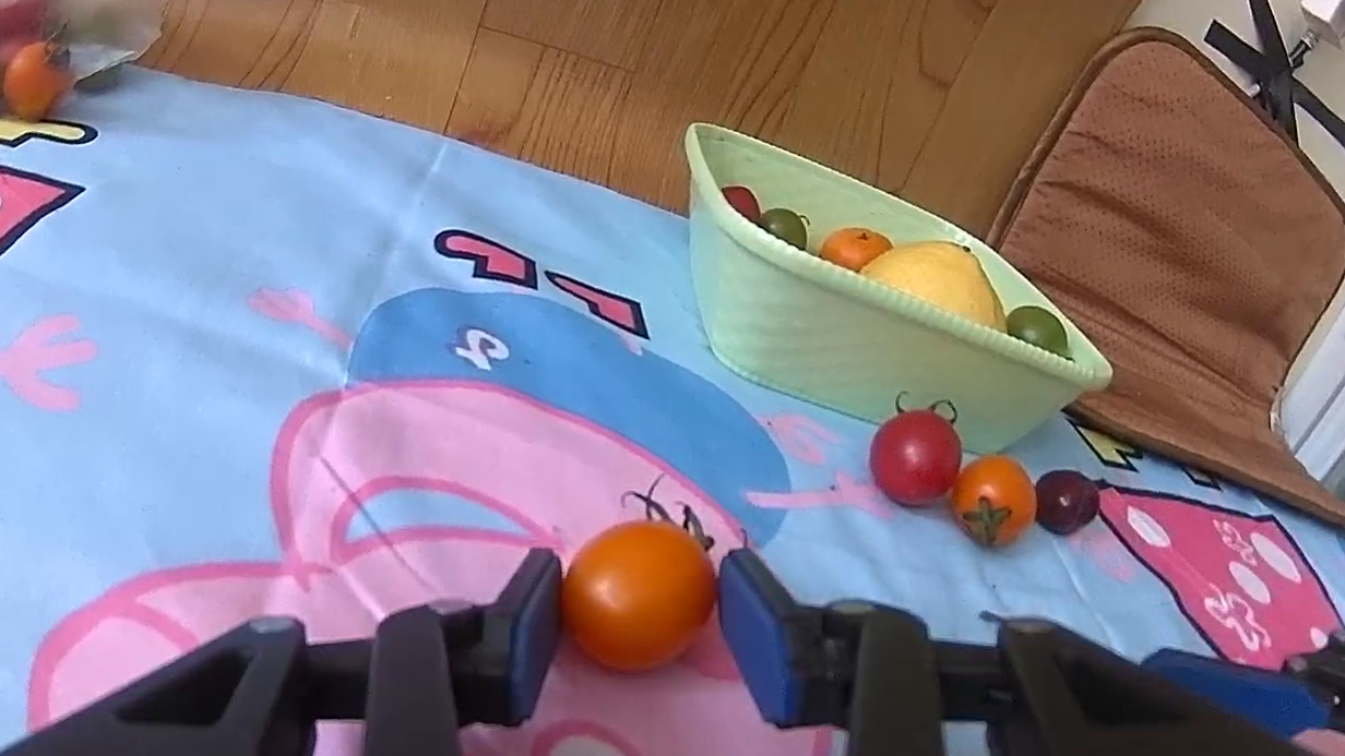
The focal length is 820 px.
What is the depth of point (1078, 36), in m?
0.418
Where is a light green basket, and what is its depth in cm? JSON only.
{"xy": [807, 330], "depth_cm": 26.2}
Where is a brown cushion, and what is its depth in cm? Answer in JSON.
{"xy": [1179, 240], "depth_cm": 48.3}
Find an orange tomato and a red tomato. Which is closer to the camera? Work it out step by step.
Orange tomato: pixel (639, 596), depth: about 14.0 cm
Red tomato: pixel (917, 450), depth: about 23.8 cm
Compare the depths: 14.0 < 23.8
Closer to the camera: orange tomato
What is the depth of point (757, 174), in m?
0.391
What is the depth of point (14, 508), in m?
0.123
